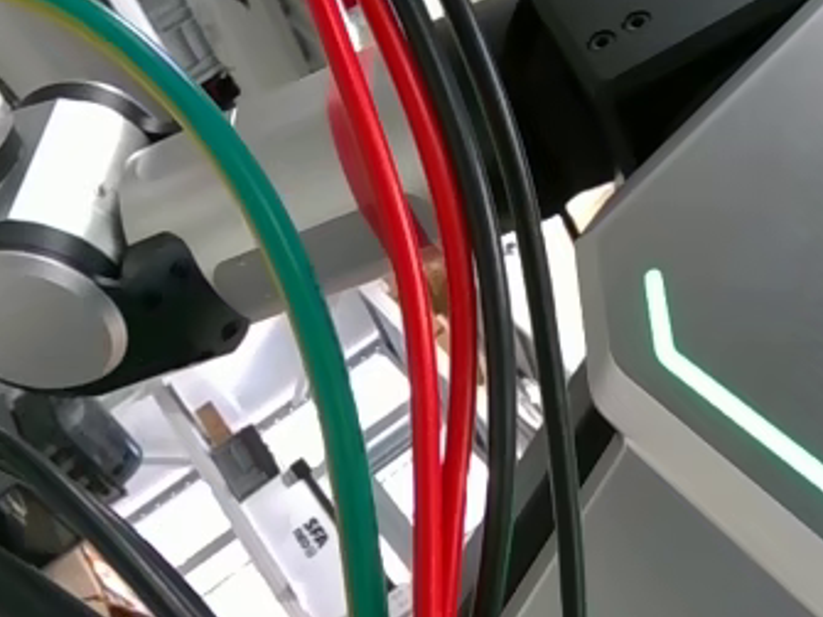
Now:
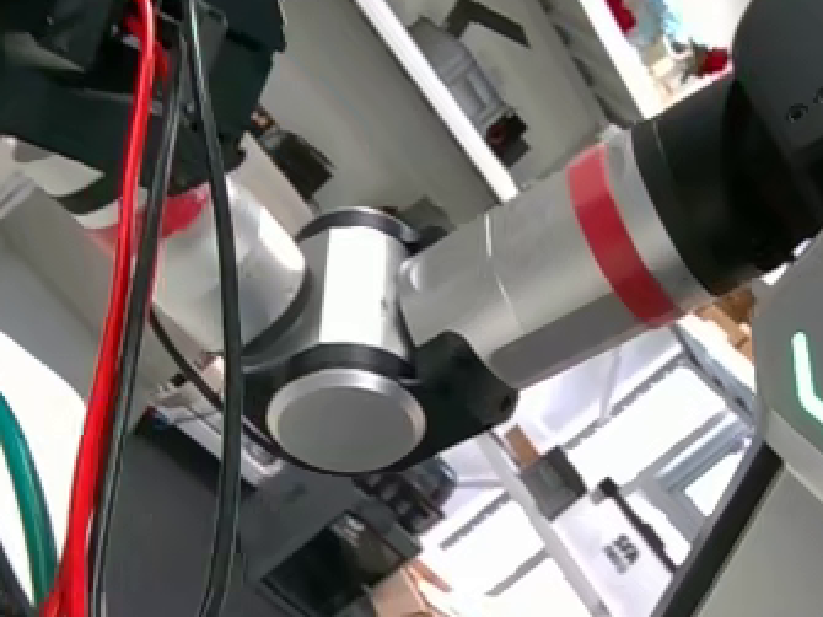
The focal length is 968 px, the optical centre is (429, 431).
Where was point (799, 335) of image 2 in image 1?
[654, 273]
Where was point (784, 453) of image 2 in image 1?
[622, 422]
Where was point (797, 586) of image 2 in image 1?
[639, 589]
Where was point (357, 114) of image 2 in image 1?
[53, 46]
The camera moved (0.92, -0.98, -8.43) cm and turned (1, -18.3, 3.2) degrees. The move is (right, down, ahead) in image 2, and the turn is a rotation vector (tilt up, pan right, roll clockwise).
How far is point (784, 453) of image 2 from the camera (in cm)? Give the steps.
Same point in image 1: (622, 422)
Lens distortion: small
Without the rotation = (622, 422) rotated by (-1, 18.3, -3.2) degrees = (978, 417)
Disparity in x = 978 − 784 = 194 px
Pixels from centre = 978 − 429 = 549 px
Depth = (focal length × move right − pixels from centre × move ahead) / disparity = (968 × 0.92 − 549 × (-8.43)) / 194 = (890.56 − (-4628.07)) / 194 = 5518.63 / 194 = 28.4 cm
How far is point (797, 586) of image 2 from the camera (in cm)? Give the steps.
Same point in image 1: (639, 589)
Lens distortion: small
Without the rotation = (639, 589) rotated by (-1, 18.3, -3.2) degrees = (1012, 606)
Disparity in x = 1012 − 797 = 215 px
Pixels from centre = 1012 − 429 = 583 px
Depth = (focal length × move right − pixels from centre × move ahead) / disparity = (968 × 0.92 − 583 × (-8.43)) / 215 = (890.56 − (-4914.69)) / 215 = 5805.25 / 215 = 27.0 cm
